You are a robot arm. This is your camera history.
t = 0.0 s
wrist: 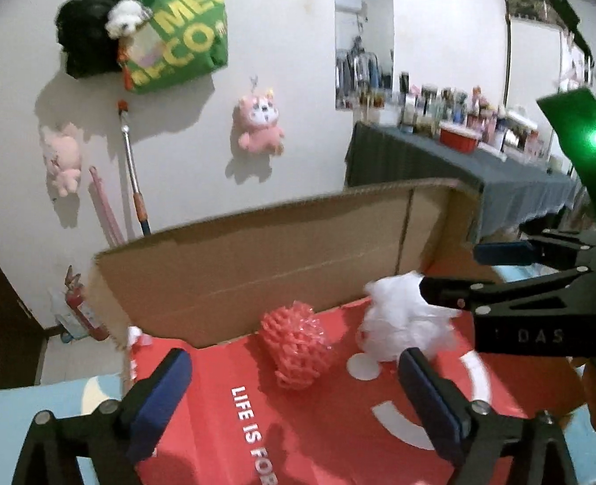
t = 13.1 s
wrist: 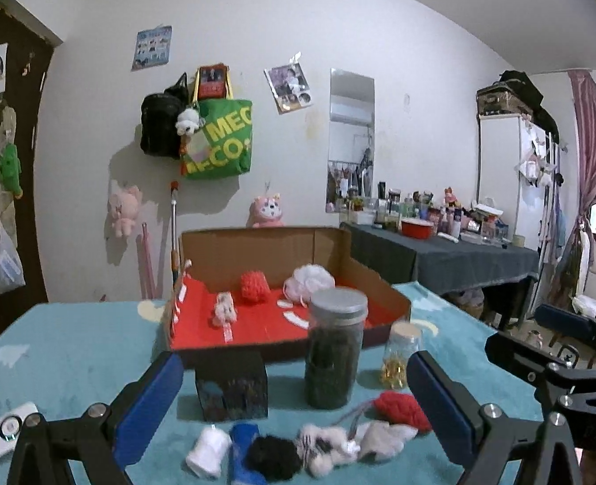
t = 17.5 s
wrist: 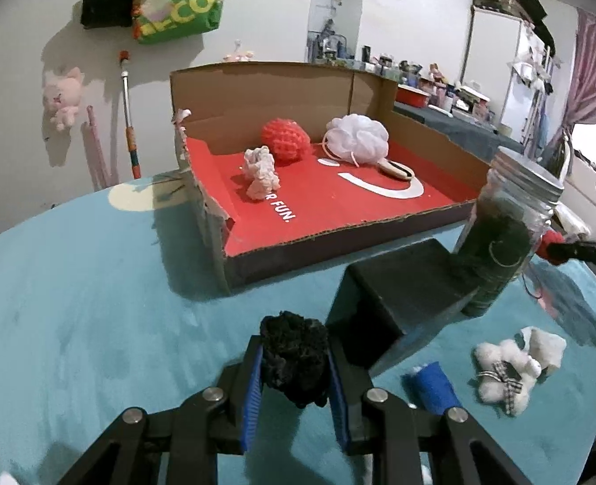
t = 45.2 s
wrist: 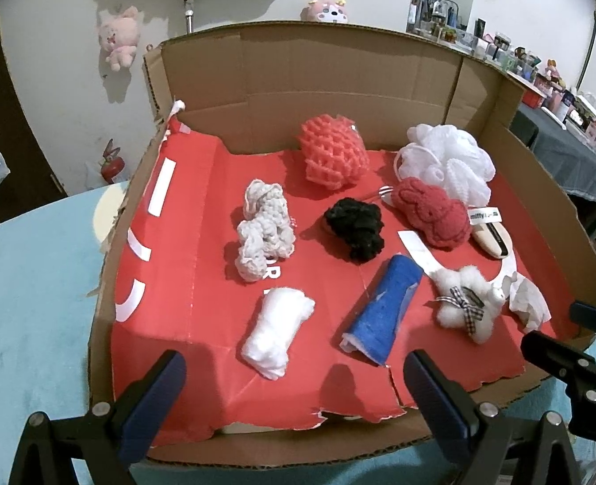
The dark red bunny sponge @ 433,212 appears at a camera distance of 192 mm.
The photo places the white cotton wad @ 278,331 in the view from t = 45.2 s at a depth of 136 mm.
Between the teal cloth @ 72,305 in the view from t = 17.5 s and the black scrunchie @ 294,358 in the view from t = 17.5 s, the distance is 183 mm.
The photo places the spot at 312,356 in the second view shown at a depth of 249 mm.
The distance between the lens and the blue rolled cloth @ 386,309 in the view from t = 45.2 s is 147 mm.
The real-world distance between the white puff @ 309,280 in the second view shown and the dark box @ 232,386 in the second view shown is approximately 315 mm.
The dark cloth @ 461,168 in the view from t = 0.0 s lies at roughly 637 mm from the camera.
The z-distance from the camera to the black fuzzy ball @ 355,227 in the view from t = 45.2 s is 168 mm.
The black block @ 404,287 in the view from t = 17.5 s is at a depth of 110 mm.
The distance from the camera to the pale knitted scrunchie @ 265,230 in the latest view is 167 mm.
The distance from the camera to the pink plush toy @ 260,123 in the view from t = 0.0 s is 872 mm.
